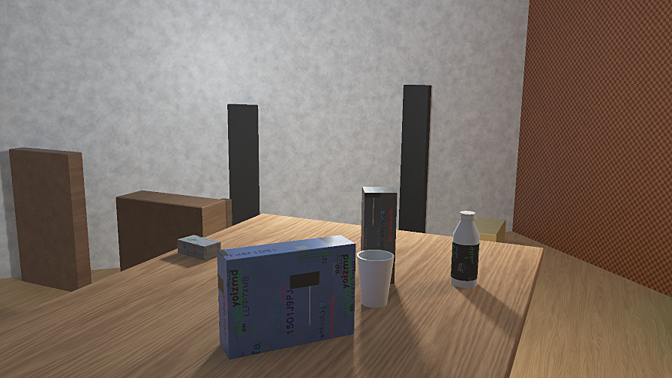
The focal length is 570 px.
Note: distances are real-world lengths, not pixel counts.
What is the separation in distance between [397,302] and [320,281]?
9.52 inches

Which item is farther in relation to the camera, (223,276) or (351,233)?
(351,233)

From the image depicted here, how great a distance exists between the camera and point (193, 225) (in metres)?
2.267

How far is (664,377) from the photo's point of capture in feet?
8.101

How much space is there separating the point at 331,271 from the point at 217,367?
22.7 cm

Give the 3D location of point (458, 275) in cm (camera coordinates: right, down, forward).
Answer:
(25.1, 17.8, 117.6)

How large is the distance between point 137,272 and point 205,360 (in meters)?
0.449

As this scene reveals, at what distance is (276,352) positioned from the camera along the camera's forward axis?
89.2 cm

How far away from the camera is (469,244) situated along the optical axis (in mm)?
1157

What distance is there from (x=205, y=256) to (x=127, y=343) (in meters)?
0.420

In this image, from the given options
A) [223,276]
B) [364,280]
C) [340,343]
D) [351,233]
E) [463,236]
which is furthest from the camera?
[351,233]

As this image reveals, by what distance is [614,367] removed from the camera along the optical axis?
2.554 meters

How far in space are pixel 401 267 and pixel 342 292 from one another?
38.8 cm

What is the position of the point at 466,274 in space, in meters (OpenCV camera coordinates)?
(0.267, 0.175, 1.170)

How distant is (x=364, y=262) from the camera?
1.051 meters

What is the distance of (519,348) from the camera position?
8.924ft

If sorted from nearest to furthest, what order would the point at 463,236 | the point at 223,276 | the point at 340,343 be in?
1. the point at 223,276
2. the point at 340,343
3. the point at 463,236

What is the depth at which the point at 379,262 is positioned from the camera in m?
1.042

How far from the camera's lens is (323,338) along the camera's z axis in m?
0.935

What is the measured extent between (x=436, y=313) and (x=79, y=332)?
617 millimetres

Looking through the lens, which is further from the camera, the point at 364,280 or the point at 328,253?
the point at 364,280

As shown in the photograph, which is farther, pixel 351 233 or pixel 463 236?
pixel 351 233

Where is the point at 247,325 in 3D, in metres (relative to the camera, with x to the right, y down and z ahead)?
(-0.135, 0.208, 0.871)
